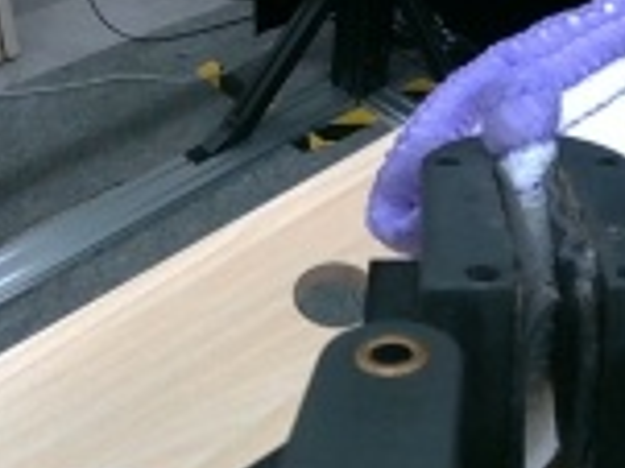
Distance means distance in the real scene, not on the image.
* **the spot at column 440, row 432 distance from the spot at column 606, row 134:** 6.7 centimeters
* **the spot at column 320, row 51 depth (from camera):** 173.5 centimeters
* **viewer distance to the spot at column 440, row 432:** 6.2 centimeters
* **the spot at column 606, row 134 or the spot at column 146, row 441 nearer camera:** the spot at column 606, row 134
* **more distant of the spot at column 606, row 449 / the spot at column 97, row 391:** the spot at column 97, row 391
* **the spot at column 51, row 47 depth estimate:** 174.5 centimeters
